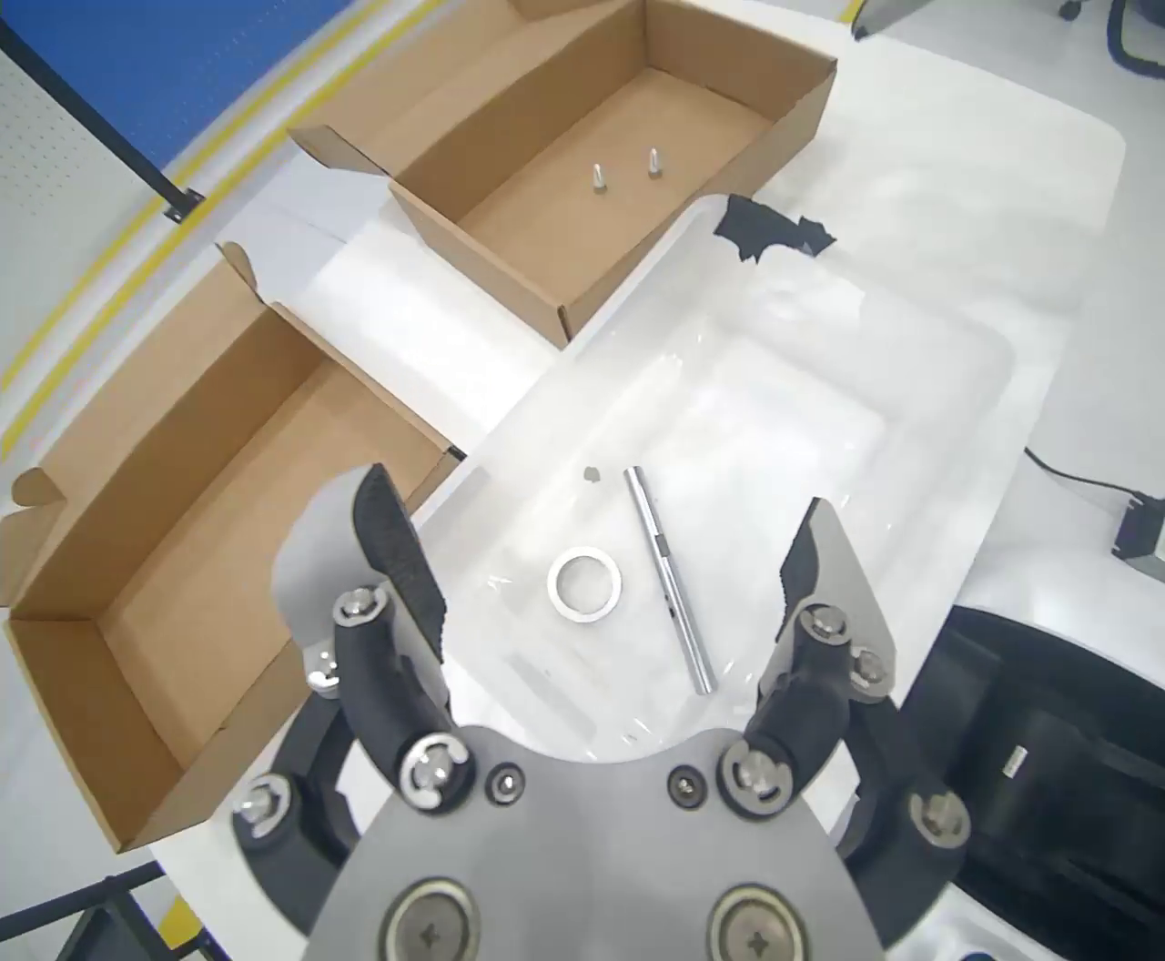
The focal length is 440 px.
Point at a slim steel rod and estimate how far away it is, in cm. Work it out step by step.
Position in the image: (668, 577)
Edge pixels: (633, 466), (708, 694)
Size in the image = √((708 − 633)² + (694 − 466)²) = 240 px
Real size ≈ 15.7 cm
Distance = focal length × real size ÷ size in the image = 440 × 15.7 ÷ 240 = 28.8 cm
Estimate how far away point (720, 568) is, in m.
0.29
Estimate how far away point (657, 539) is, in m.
0.30
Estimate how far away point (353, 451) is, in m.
0.35
